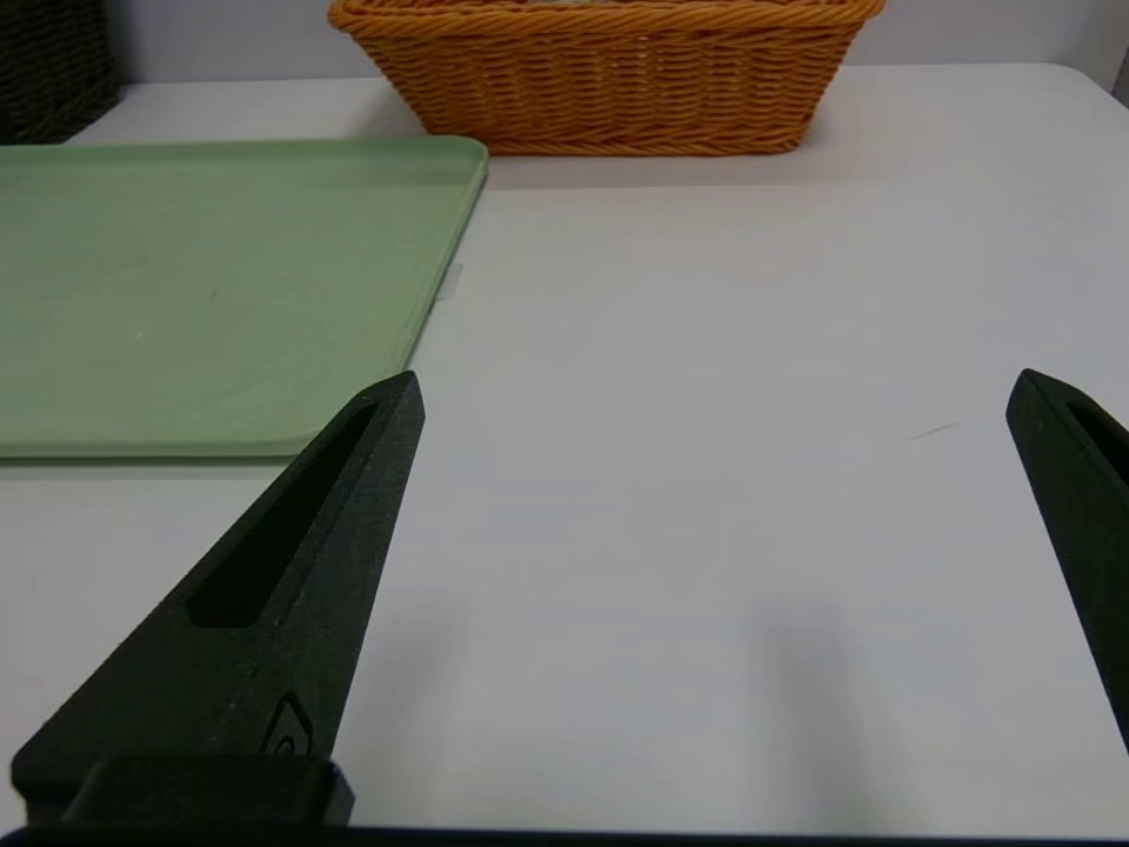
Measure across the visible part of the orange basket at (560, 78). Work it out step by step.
True size ≈ 24.3 cm
Edge pixels: (388, 77), (832, 77)
Apparent size = 832 − 388 = 444 px
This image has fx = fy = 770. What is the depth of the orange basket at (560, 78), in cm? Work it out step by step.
Depth = focal length × true size ÷ apparent size = 770 × 24.3 ÷ 444 = 42.1 cm
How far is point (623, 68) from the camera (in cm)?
40.7
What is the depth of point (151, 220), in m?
0.41
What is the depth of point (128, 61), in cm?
60.1
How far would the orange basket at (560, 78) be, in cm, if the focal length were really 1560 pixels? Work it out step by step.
Depth = focal length × true size ÷ apparent size = 1560 × 24.3 ÷ 444 = 85.4 cm
